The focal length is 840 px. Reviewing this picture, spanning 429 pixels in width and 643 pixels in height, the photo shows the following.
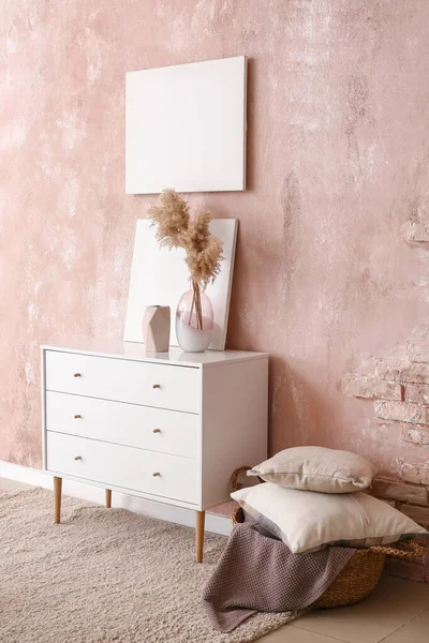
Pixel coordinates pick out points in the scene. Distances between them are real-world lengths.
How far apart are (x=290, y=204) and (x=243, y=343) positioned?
1.93 ft

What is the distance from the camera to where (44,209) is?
4.11m

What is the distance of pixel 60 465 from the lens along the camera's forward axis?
3.52 meters

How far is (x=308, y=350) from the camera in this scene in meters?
3.21

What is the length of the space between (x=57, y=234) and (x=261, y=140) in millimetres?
1240

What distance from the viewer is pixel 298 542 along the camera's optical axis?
8.50 feet

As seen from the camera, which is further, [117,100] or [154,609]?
[117,100]

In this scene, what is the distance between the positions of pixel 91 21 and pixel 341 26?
133 cm

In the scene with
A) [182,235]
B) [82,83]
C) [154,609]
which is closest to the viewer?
[154,609]

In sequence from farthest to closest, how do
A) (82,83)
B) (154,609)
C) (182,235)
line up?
1. (82,83)
2. (182,235)
3. (154,609)

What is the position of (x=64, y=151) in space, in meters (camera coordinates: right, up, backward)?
(-0.71, 0.80, -3.99)

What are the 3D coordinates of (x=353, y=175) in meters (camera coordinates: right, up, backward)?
(0.50, 0.53, -3.04)

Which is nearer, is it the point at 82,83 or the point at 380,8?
the point at 380,8

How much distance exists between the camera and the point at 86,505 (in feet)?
12.5

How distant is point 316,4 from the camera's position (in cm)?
311

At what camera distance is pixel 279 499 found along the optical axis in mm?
2775

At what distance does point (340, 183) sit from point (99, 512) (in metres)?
1.78

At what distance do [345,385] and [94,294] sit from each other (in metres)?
1.36

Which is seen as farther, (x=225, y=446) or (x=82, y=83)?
(x=82, y=83)

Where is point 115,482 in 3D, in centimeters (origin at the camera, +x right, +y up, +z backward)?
(-39, -63, -329)

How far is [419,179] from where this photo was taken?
2.89m

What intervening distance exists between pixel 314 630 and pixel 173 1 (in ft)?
8.27

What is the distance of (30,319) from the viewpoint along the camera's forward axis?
421cm
